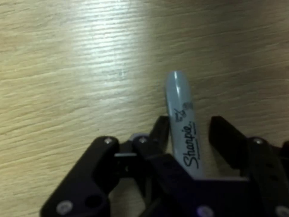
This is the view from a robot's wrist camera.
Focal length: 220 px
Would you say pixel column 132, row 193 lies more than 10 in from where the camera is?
no
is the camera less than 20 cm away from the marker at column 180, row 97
yes
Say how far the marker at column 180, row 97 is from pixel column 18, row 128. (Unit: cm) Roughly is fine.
My estimate is 13 cm.
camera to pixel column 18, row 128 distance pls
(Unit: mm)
The depth is 172 mm.
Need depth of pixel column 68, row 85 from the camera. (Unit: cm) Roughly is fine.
The depth is 18 cm.
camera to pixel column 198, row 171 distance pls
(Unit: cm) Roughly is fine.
Its depth is about 15 cm.
